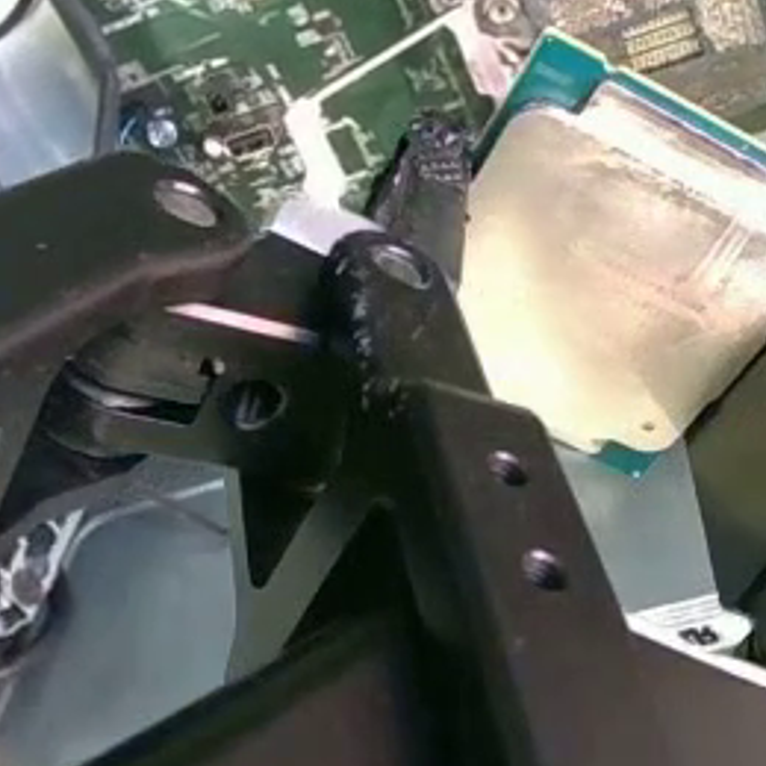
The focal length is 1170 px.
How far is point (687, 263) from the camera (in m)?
0.140
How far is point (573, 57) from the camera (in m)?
0.133
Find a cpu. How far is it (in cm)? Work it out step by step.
Pixel: (626, 251)
Edges: (472, 183), (760, 348)
Apparent size = sqrt((760 - 472)^2 + (348 - 183)^2) = 332 px
Real size: about 4.2 cm
Depth = focal length * real size / apparent size = 1170 * 4.2 / 332 = 14.8 cm
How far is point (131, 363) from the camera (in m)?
0.100
